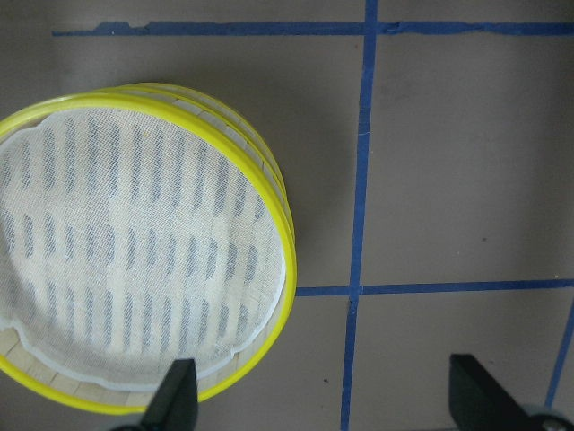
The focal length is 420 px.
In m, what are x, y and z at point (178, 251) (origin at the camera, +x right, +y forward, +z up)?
(-0.077, 0.288, -0.025)

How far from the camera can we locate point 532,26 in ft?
1.098

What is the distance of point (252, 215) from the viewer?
281 millimetres

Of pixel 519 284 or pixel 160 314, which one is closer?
pixel 160 314

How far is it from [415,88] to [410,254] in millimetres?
153

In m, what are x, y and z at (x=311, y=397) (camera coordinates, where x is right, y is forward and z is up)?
(0.025, 0.453, -0.197)

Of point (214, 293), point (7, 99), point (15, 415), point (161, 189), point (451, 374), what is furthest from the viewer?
point (15, 415)

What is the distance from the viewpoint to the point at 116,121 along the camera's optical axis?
0.258 m

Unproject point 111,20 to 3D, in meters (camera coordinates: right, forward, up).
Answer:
(-0.135, 0.316, 0.149)

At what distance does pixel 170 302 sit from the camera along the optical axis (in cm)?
30.4

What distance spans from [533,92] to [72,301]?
403 millimetres

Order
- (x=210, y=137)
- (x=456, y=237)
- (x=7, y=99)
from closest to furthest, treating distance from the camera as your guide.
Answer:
(x=210, y=137) < (x=7, y=99) < (x=456, y=237)

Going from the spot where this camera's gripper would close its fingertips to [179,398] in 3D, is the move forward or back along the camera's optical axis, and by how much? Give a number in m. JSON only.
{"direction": "back", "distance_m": 0.037}

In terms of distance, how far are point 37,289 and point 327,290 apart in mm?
245

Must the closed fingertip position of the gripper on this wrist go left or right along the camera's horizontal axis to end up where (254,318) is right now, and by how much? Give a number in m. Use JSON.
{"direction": "left", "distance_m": 0.037}

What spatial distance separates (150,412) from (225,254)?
0.594 feet

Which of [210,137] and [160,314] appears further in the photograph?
[160,314]

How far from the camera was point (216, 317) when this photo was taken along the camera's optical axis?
31.0cm

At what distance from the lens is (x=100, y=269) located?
0.292 metres

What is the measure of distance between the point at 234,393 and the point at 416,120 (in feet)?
1.085

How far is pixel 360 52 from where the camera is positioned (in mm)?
334

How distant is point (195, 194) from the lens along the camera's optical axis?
0.274 meters

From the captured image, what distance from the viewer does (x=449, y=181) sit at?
37.6 cm

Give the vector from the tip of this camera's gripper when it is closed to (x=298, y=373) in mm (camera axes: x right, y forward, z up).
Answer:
(-2, 281, -109)

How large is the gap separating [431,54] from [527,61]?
8.2 cm

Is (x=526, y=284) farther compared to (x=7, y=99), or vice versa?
(x=526, y=284)

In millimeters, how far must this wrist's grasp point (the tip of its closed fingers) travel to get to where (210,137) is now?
134
